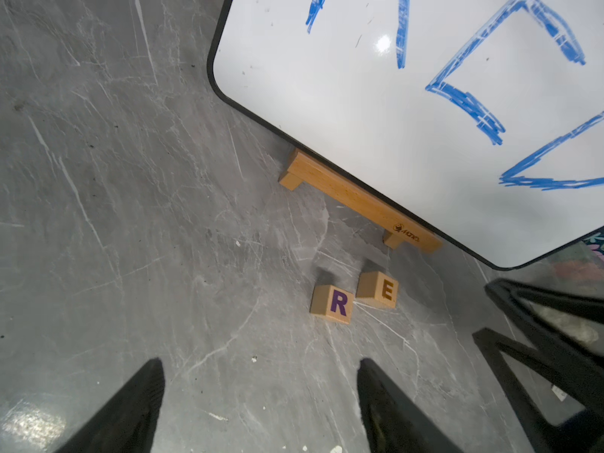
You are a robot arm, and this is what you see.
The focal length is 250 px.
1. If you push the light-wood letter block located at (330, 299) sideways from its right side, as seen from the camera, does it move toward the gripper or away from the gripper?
Toward the gripper.
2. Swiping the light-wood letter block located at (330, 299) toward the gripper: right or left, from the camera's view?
Left.
